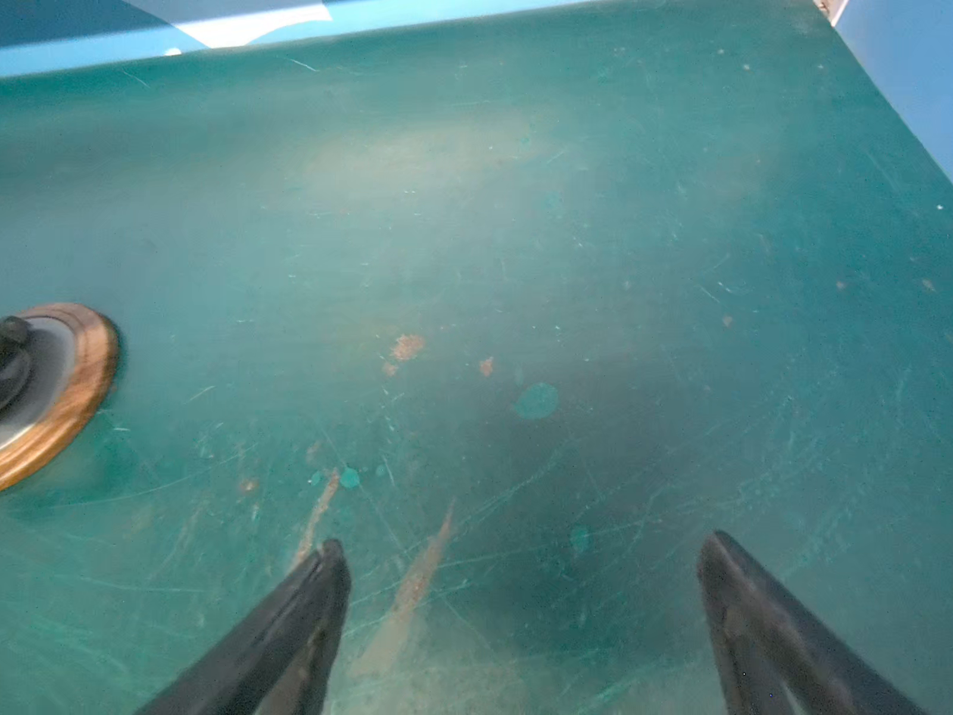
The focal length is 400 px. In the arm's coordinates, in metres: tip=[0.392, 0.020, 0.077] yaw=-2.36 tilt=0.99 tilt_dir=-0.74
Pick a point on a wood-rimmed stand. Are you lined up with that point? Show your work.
Wood-rimmed stand: at (82, 397)
Spot straight below the gripper: (524, 562)
Gap right in the picture ≈ -0.210 m
Gap up in the picture ≈ 0.066 m
Picture right, in the arm's axes = (cos(yaw), sin(yaw)) = (cos(-2.36), sin(-2.36)) = (-0.710, -0.704)
Picture up, in the arm's axes = (-sin(yaw), cos(yaw)) = (0.704, -0.710)
Move = gap right · picture right + gap up · picture up = -0.210 · (-0.710, -0.704) + 0.066 · (0.704, -0.710) = (0.196, 0.101) m
Goal = tip + move = (0.392, 0.020) + (0.196, 0.101) = (0.588, 0.121) m
Distance to move = √(0.196² + 0.101²) = 0.220 m
Lined up (within 0.02 m)? 0.220 ≥ 0.02, so no
